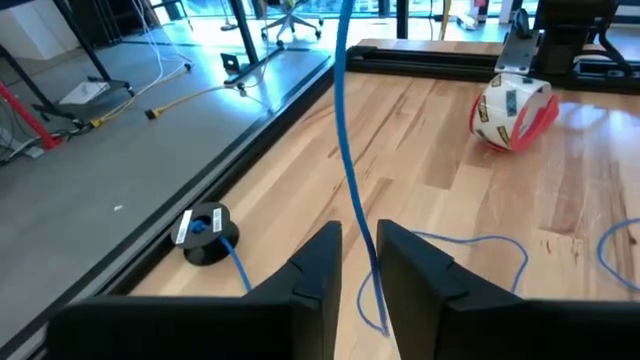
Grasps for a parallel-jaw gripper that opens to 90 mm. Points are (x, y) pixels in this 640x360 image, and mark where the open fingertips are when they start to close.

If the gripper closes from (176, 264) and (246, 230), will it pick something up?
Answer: Yes

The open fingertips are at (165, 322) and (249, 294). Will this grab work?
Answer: No

